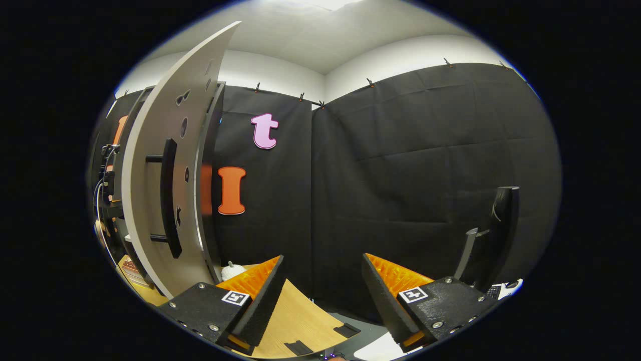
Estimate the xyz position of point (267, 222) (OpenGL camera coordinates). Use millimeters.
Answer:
(-340, -280, -946)

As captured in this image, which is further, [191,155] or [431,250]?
[431,250]

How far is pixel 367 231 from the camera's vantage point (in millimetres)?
790

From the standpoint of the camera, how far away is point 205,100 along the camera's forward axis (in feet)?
1.012

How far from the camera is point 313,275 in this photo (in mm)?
1075

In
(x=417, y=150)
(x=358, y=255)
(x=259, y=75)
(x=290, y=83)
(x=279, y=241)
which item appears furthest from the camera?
(x=290, y=83)

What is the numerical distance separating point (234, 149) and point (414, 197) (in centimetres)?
103.5

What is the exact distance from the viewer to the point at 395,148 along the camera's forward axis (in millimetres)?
731

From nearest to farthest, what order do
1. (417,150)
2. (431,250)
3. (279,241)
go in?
(431,250) < (417,150) < (279,241)

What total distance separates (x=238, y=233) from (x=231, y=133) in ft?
2.324

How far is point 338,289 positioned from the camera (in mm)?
865

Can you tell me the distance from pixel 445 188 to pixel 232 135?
120.5 cm

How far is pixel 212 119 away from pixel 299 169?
767mm

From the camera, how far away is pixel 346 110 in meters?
1.064

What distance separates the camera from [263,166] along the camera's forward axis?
0.984 meters

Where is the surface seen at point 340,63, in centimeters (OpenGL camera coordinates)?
(30.8, 216.6, -182.9)

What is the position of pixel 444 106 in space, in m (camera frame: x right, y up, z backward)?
(0.623, 0.440, -0.524)

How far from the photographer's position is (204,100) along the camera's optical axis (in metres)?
0.303

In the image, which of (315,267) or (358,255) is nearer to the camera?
(358,255)

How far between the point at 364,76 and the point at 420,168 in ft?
5.344

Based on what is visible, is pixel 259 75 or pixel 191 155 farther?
pixel 259 75

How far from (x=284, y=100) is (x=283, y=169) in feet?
2.324

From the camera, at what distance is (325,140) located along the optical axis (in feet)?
3.894
